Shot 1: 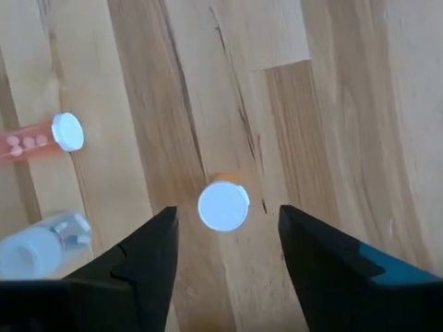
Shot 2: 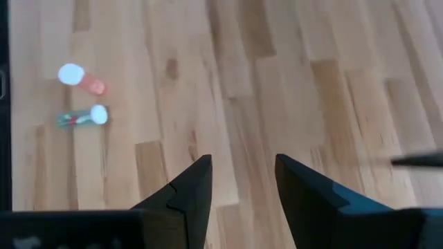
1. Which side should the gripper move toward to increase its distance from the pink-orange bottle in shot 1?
Right
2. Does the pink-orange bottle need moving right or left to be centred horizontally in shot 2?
Right
